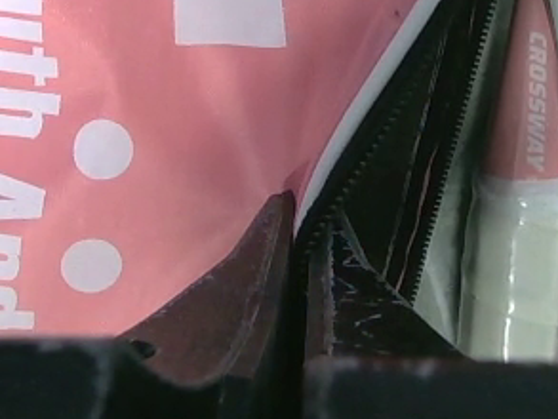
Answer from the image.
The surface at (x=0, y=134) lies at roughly seventeen centimetres from the camera.
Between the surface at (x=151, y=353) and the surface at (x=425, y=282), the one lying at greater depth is the surface at (x=425, y=282).
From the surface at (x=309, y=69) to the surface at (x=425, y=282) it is seven centimetres.
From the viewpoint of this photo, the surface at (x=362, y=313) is nine centimetres away.
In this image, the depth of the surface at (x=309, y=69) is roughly seventeen centimetres.
